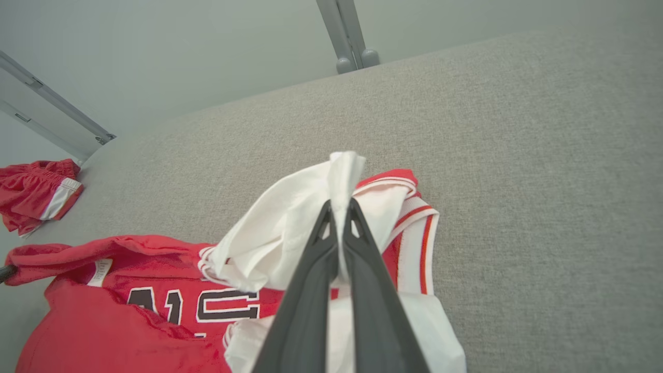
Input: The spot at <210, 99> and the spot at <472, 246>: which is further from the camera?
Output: That's the spot at <210, 99>.
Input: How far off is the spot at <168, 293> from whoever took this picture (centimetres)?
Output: Roughly 22.7 cm.
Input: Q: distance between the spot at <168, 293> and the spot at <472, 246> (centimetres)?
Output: roughly 25.3 cm
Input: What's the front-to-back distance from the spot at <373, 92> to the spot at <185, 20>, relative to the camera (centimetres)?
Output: Roughly 29.7 cm farther from the camera.
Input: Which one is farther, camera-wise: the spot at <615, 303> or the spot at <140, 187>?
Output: The spot at <140, 187>, by depth.
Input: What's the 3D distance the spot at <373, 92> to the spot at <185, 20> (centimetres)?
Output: Estimated: 57.5 cm.
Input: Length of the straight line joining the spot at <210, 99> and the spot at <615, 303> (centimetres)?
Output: Estimated: 90.8 cm.
